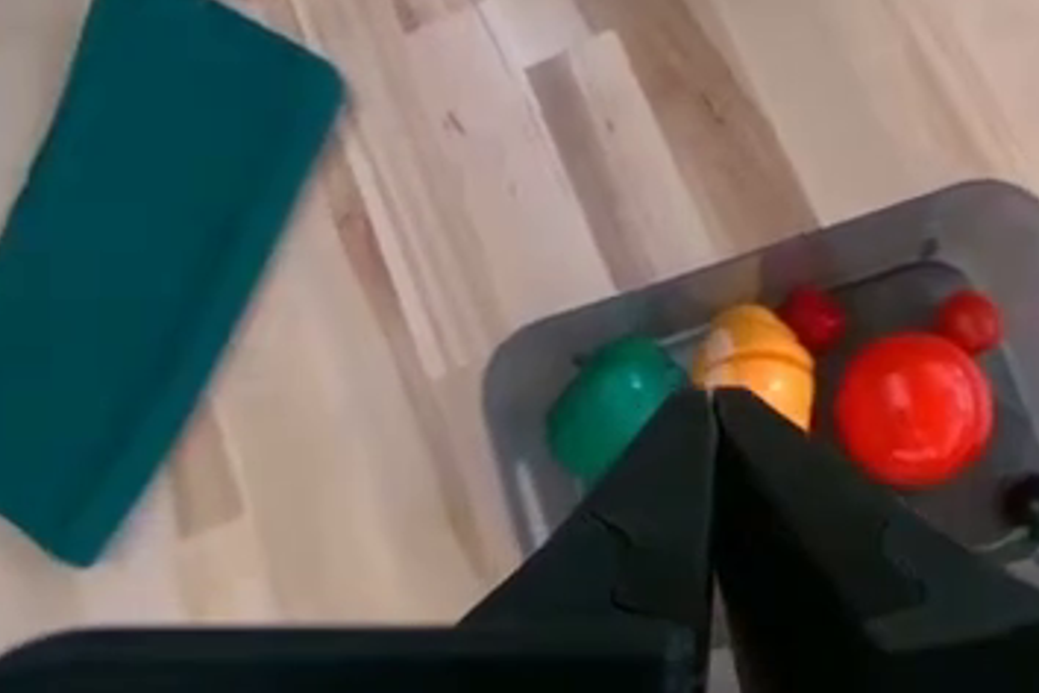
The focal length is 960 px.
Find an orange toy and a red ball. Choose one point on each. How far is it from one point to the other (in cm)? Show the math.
Orange toy: at (749, 353), depth ≈ 33.7 cm
Red ball: at (914, 406), depth ≈ 33.2 cm
Offset across the image ≈ 5.9 cm
Depth offset = 33.7 − 33.2 = 0.5 cm
Total distance = √(offset across the image² + depth offset²) = √(5.9² + 0.5²) = 5.9 cm
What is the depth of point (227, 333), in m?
0.410
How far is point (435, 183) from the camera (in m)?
0.418
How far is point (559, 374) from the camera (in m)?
0.351
